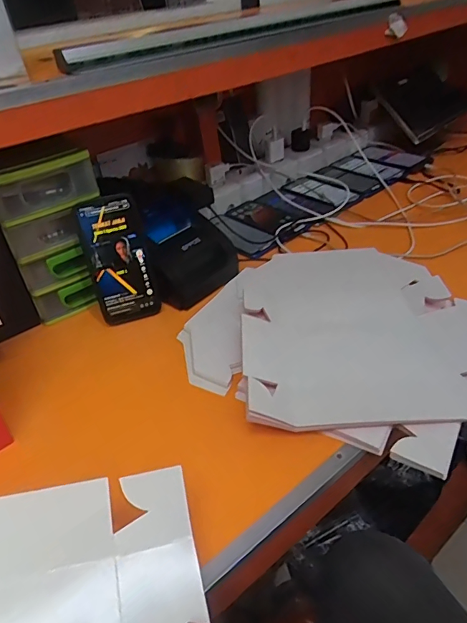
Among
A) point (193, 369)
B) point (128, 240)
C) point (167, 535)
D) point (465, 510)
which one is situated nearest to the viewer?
point (167, 535)

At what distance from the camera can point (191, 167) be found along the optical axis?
0.90m

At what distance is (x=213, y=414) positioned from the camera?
0.52 metres

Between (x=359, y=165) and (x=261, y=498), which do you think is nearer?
(x=261, y=498)

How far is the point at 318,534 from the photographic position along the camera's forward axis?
1.00 metres

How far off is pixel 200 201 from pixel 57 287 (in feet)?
0.94

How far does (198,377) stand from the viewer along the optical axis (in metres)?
0.54

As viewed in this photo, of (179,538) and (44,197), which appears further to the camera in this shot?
(44,197)

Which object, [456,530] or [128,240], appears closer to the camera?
[128,240]

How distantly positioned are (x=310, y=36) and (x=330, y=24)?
40 millimetres

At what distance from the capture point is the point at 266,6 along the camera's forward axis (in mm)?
932

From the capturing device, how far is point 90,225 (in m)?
0.59

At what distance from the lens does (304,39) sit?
0.66 m

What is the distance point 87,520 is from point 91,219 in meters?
0.38

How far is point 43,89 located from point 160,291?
0.29 metres

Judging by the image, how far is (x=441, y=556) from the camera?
1.25 meters

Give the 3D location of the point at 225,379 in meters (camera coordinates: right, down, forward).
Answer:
(-0.009, 0.081, 0.528)

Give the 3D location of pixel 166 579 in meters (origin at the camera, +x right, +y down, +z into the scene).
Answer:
(-0.049, 0.197, 0.327)

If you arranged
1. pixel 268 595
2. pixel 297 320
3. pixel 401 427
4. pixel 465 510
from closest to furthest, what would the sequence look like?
pixel 401 427, pixel 297 320, pixel 268 595, pixel 465 510

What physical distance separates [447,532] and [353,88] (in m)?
1.19

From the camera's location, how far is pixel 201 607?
323 millimetres

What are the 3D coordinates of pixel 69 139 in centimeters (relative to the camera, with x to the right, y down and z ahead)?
(-28.7, -30.1, 77.9)

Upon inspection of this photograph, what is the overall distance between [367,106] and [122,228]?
0.80 m
